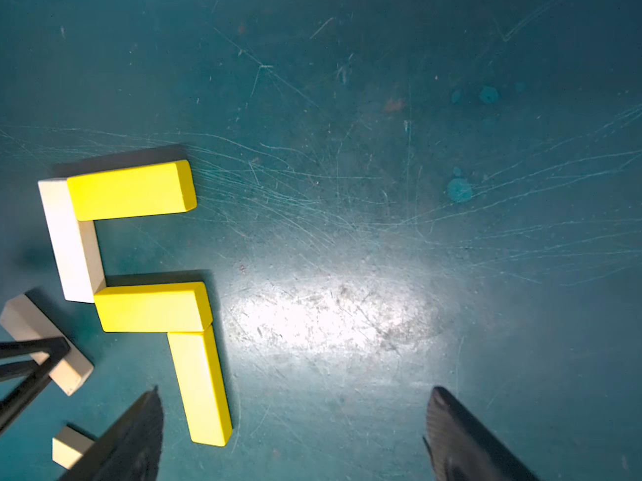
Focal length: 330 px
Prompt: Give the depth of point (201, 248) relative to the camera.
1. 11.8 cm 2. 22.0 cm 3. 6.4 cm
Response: 2. 22.0 cm

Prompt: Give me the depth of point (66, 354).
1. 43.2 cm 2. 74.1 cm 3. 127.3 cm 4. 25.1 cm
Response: 4. 25.1 cm

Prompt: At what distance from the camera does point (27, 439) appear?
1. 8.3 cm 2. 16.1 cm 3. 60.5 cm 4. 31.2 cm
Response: 4. 31.2 cm

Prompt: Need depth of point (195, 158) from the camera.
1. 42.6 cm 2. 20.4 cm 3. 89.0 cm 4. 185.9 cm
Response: 2. 20.4 cm

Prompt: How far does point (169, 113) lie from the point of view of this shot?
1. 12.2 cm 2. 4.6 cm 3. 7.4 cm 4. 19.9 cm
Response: 4. 19.9 cm

